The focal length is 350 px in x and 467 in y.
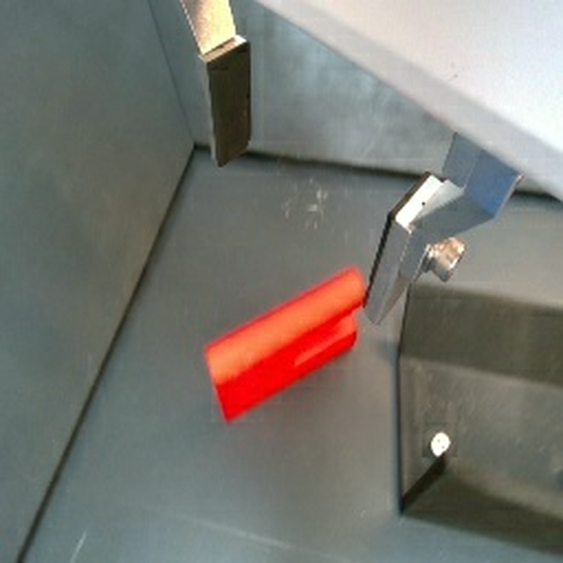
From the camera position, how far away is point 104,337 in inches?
9.75

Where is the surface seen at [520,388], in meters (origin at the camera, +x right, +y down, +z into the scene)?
(0.164, 0.052, 0.227)

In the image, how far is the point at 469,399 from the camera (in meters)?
0.225

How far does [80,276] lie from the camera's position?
9.56 inches

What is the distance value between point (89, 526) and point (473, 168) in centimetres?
23.7

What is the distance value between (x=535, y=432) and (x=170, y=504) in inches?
9.01

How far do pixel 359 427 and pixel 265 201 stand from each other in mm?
175

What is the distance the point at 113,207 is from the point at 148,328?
0.257ft

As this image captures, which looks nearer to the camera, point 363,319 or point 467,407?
point 467,407

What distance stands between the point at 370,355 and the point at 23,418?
22.5 centimetres

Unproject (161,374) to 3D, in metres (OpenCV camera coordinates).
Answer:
(-0.081, 0.049, 0.246)

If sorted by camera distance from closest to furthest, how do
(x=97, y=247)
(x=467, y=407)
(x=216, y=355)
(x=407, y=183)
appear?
(x=216, y=355) < (x=467, y=407) < (x=97, y=247) < (x=407, y=183)

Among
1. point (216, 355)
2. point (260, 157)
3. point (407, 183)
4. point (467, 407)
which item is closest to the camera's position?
point (216, 355)

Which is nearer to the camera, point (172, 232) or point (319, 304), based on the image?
point (319, 304)

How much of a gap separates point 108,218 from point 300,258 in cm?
15.4

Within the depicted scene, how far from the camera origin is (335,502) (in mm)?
205

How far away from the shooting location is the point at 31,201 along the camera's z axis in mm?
229

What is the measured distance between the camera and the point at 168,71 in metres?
0.345

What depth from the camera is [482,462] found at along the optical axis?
8.12 inches

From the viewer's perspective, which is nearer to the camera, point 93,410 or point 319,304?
point 319,304

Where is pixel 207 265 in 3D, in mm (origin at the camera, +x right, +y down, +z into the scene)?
(-57, -12, 291)

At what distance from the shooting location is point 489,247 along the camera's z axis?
292 mm

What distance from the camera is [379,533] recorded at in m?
0.197
